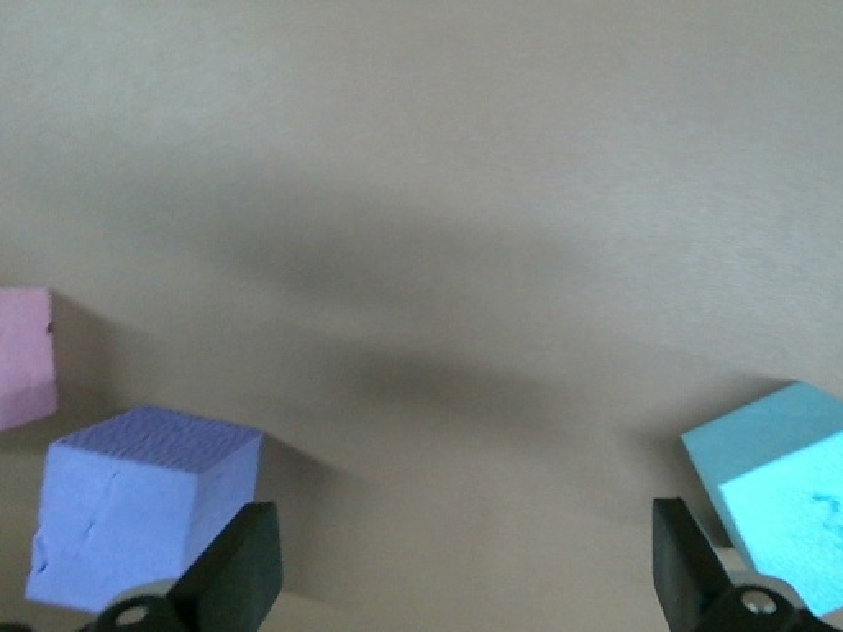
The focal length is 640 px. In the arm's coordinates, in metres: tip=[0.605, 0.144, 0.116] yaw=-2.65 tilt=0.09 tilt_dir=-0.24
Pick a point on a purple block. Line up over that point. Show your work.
Purple block: at (18, 378)
Where the gripper would land: (500, 396)
Gap right in the image: about -0.211 m
Gap up in the image: about 0.011 m
Image right, in the arm's axes = (cos(yaw), sin(yaw)) = (cos(-2.65), sin(-2.65)) = (-0.882, -0.472)
Image up, in the arm's axes = (-sin(yaw), cos(yaw)) = (0.472, -0.882)
Move = gap right * image right + gap up * image up = -0.211 * (-0.882, -0.472) + 0.011 * (0.472, -0.882) = (0.191, 0.090) m
Goal = tip + move = (0.605, 0.144) + (0.191, 0.090) = (0.796, 0.234) m
Distance to move = sqrt(0.191^2 + 0.090^2) = 0.211 m
Lined up to begin with (within 0.02 m)? 0.211 >= 0.02, so no
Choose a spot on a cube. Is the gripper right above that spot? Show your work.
Cube: at (797, 471)
Where the gripper would land: (500, 396)
Gap right in the image: about 0.109 m
Gap up in the image: about -0.013 m
Image right, in the arm's axes = (cos(yaw), sin(yaw)) = (cos(-2.65), sin(-2.65)) = (-0.882, -0.472)
Image up, in the arm's axes = (-sin(yaw), cos(yaw)) = (0.472, -0.882)
Move = gap right * image right + gap up * image up = 0.109 * (-0.882, -0.472) + (-0.013) * (0.472, -0.882) = (-0.102, -0.040) m
Goal = tip + move = (0.605, 0.144) + (-0.102, -0.040) = (0.503, 0.104) m
Distance to move = sqrt((-0.102)^2 + (-0.040)^2) = 0.110 m
Lined up (within 0.02 m)? 0.110 >= 0.02, so no
